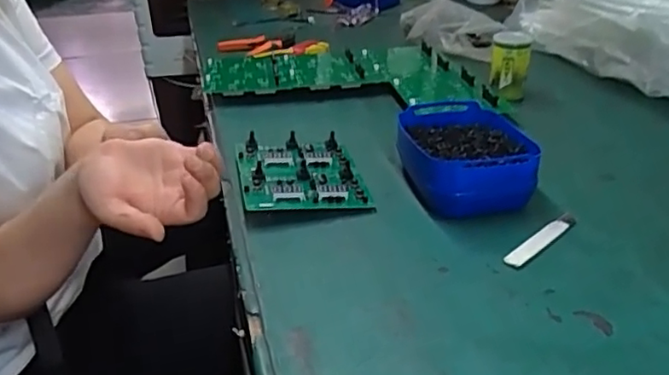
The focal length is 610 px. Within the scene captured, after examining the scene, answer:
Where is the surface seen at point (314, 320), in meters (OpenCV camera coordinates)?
(-0.020, 0.133, 0.605)

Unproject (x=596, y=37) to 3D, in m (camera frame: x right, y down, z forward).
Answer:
(0.495, -0.285, 1.150)

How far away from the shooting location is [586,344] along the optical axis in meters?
0.57

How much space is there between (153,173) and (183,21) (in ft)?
5.79

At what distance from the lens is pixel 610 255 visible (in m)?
0.69

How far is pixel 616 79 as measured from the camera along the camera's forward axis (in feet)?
3.67

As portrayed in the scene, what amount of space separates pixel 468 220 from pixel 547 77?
53.8 centimetres

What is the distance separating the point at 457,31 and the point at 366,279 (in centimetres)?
80.2

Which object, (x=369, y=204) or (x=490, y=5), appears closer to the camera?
(x=369, y=204)

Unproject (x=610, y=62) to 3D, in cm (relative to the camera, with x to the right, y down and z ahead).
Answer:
(51.6, -23.4, 113.4)

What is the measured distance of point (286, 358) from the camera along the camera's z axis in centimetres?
56.2

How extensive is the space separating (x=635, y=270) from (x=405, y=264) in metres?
0.25

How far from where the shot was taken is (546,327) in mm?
591

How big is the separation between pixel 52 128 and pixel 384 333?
417 millimetres

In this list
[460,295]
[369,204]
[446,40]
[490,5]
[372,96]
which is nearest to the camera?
[460,295]

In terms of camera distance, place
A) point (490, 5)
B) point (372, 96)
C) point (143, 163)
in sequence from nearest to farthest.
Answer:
point (143, 163) < point (372, 96) < point (490, 5)

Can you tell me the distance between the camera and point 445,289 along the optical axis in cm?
65.0

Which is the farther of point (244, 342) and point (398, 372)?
point (244, 342)

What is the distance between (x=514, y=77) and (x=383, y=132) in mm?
272

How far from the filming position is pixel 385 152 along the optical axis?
925 millimetres

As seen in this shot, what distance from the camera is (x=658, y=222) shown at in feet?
2.48

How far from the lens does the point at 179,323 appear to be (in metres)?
0.81

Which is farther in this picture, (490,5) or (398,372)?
(490,5)
